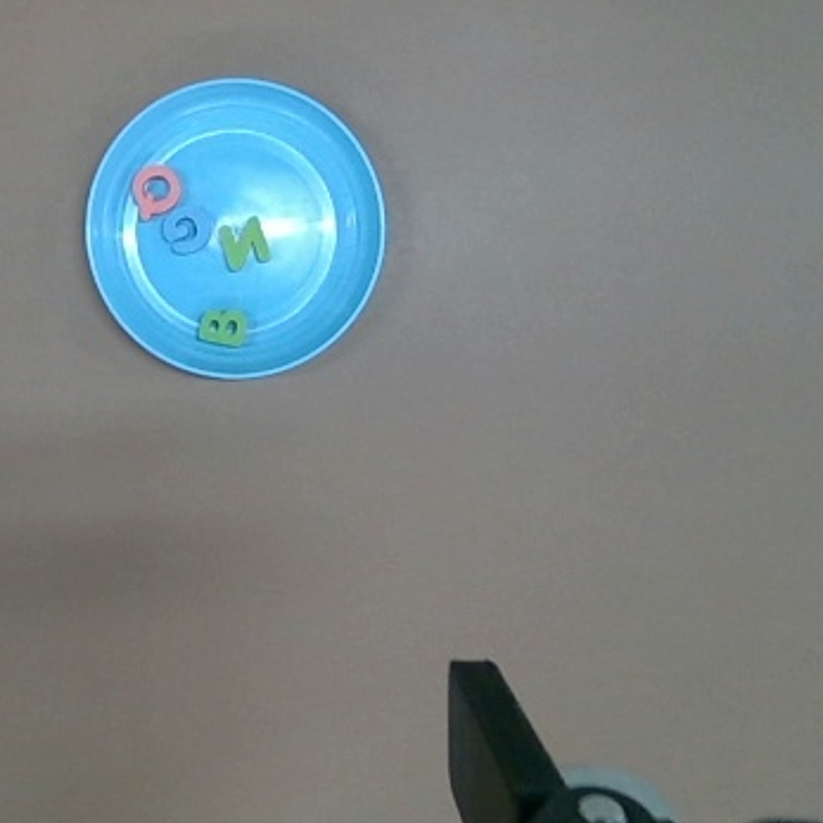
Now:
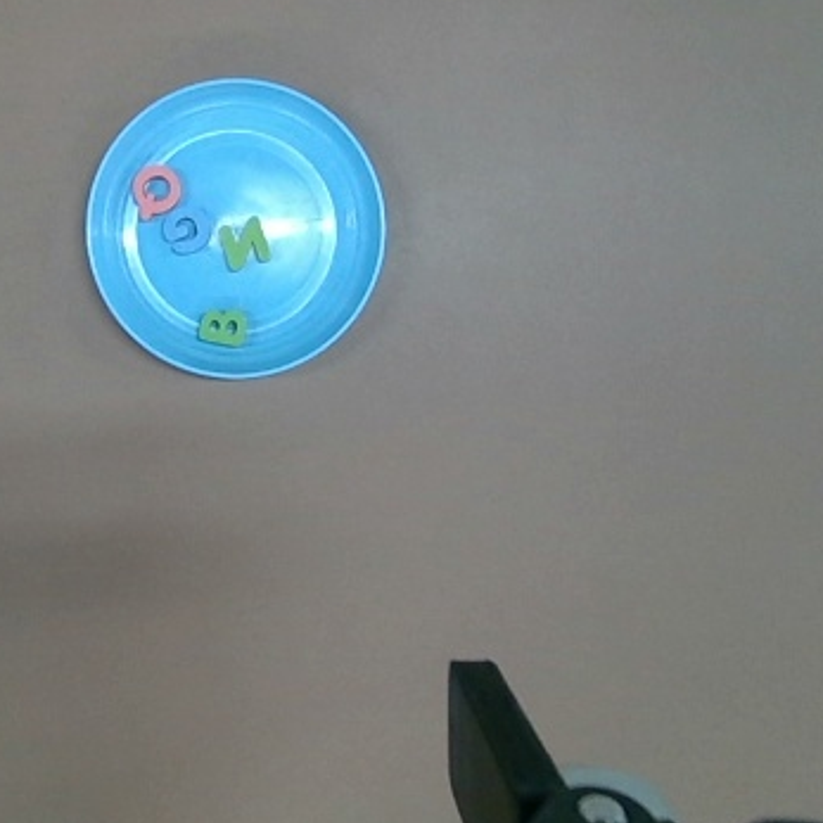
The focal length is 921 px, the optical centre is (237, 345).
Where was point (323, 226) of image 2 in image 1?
[323, 226]
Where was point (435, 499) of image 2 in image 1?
[435, 499]
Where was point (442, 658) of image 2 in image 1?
[442, 658]
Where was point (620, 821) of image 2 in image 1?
on the gripper
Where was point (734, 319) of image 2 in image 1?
[734, 318]
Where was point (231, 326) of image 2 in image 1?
[230, 326]
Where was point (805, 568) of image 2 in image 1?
[805, 567]
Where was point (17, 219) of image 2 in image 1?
[17, 219]
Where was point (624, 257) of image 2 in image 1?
[625, 256]
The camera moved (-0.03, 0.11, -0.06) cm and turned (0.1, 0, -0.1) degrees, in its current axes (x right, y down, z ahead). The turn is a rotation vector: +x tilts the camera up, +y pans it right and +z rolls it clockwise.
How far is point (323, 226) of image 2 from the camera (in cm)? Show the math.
Same point in image 1: (323, 226)
Lens distortion: small
Corrected for the turn = (323, 226) rotated by (-0.1, 0, 0.1) degrees = (323, 228)
Parallax in y = 228 - 226 = 2 px, too small to triangulate
Estimated depth ~ 62.2 cm
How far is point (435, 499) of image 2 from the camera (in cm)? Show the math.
Same point in image 1: (435, 499)
Lens distortion: small
Corrected for the turn = (435, 499) rotated by (-0.1, 0, 0.1) degrees = (435, 501)
Parallax in y = 501 - 499 = 2 px, too small to triangulate
Estimated depth ~ 63.7 cm
